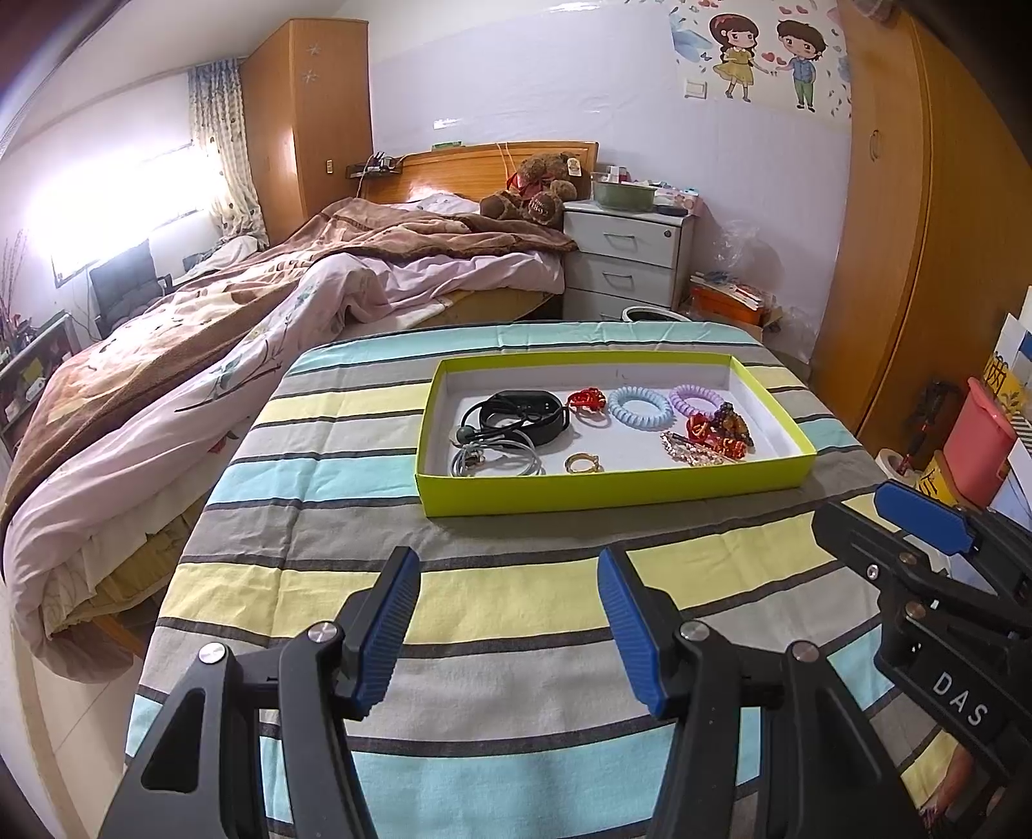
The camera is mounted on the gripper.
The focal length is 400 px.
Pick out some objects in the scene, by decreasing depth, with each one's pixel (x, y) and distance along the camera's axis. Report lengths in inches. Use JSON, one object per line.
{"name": "brown teddy bear", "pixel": [537, 192], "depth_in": 49.4}
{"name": "white nightstand", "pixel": [623, 259], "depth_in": 45.0}
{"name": "purple coil hair tie", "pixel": [678, 397], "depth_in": 12.7}
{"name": "black smart band", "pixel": [539, 415], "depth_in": 12.4}
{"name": "blue coil hair tie", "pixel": [616, 408], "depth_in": 12.2}
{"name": "red hair tie", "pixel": [591, 399], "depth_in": 12.0}
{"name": "green shallow box", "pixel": [610, 463], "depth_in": 10.7}
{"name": "gray cable", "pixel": [469, 455], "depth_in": 10.7}

